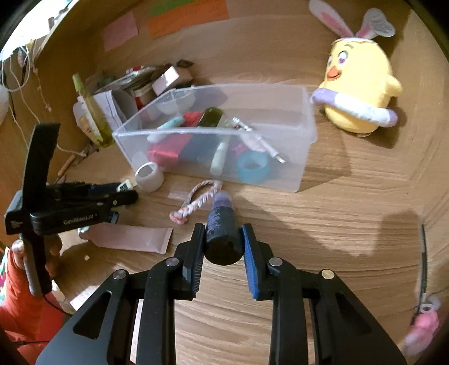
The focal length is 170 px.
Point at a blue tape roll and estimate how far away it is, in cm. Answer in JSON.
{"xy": [253, 169], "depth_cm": 18.0}
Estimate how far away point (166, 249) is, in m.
0.165
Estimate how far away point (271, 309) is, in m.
0.110
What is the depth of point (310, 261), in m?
0.130
